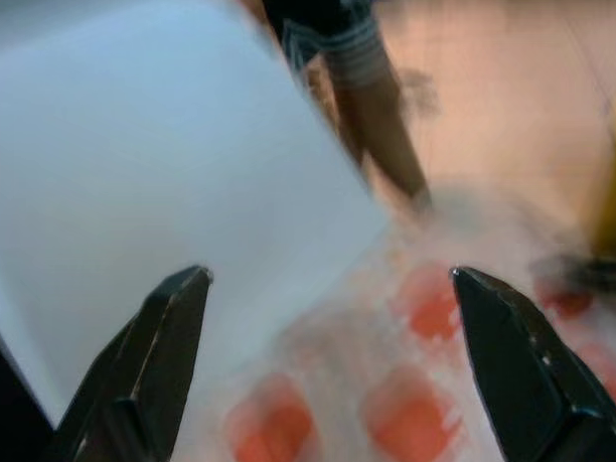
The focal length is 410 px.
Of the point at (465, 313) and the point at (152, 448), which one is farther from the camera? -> The point at (465, 313).
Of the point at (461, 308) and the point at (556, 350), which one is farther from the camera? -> The point at (461, 308).
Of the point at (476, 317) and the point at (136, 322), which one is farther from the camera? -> The point at (476, 317).
